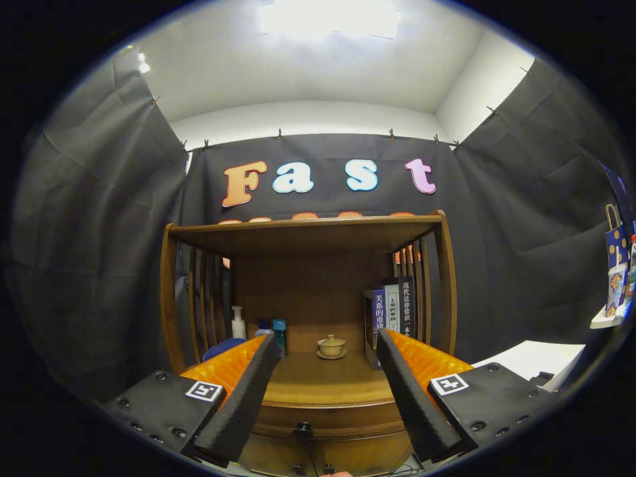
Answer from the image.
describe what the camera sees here A fisheye view past two black and orange gripper fingers of a wooden cabinet holding books, bottles and a small lidded cup, with dark cloth hung around it and colorful letters above.
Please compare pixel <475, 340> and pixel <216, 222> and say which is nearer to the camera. Pixel <475, 340>
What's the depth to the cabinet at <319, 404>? About 0.30m
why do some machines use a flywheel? It stores rotational energy and helps keep the speed steady.
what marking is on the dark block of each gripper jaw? a black and white square tag
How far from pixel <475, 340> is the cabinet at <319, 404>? About 1.19m
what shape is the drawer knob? round
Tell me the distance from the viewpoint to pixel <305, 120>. About 1.86m
